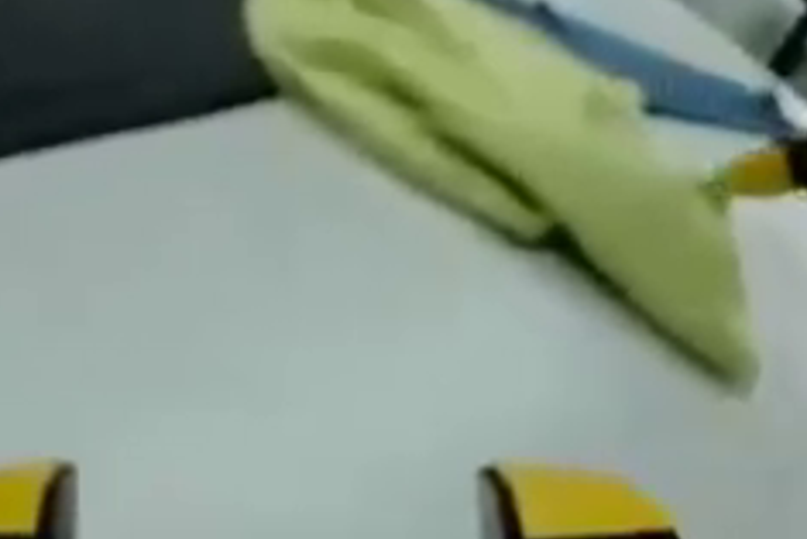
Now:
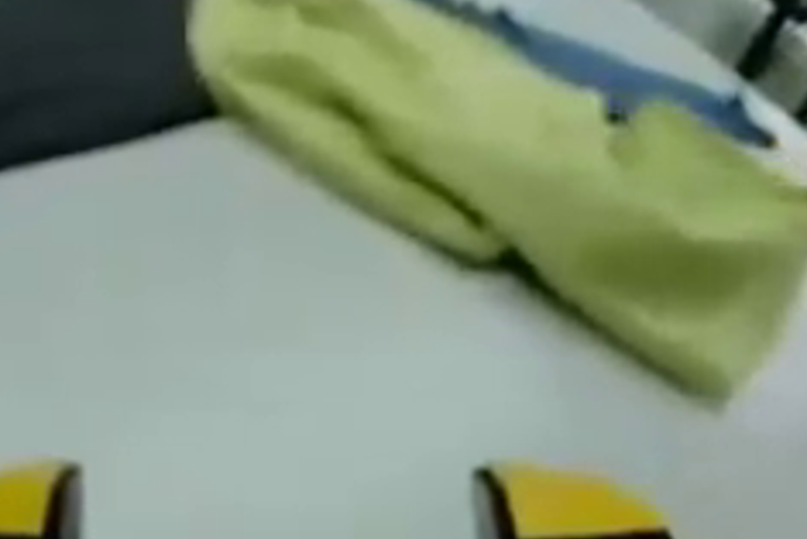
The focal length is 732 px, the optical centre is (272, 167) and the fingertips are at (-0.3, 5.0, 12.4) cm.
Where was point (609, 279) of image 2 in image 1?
[650, 262]
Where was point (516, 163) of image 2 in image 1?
[564, 148]
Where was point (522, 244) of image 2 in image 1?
[571, 225]
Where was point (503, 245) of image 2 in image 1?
[551, 225]
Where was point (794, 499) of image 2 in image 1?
out of view
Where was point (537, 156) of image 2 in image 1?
[582, 142]
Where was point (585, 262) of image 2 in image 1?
[628, 244]
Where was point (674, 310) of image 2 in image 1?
[708, 295]
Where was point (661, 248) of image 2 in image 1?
[697, 235]
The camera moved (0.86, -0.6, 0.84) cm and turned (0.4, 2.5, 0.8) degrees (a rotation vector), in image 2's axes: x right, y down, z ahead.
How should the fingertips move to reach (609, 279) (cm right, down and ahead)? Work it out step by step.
Same point in image 1: (650, 262)
Lens distortion: noticeable, but triangulation still works here
Corrected for the turn = (650, 262) rotated by (-0.4, -2.5, -0.8) degrees = (612, 260)
Disparity in y = 260 - 279 = -19 px
Pixels from centre = 260 - 167 = 93 px
Depth = (focal length · move down - pixels from centre · move ahead) / disparity = (732 · (-0.6) - 93 · 0.84) / (-19) = (-439.2 - 78.12) / (-19) = -517.32 / (-19) = 27.2 cm
Right of the camera ≈ 13.7 cm
Down from the camera ≈ 4.5 cm
From the fingertips = (right, down, depth) - fingertips = (13.7, 4.5, 27.2) - (-0.3, 5.0, 12.4) = (14.0, -0.5, 14.8) cm
Would the fingertips close on that exact spot? no
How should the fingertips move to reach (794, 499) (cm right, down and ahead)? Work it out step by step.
Same point in image 1: out of view, so can't triangulate
Depth ≈ 22.2 cm
Right of the camera ≈ 21.7 cm
Down from the camera ≈ 13.8 cm
From the fingertips = (right, down, depth) - fingertips = (21.7, 13.8, 22.2) - (-0.3, 5.0, 12.4) = (22.0, 8.8, 9.8) cm
Would the fingertips close on that exact spot? no
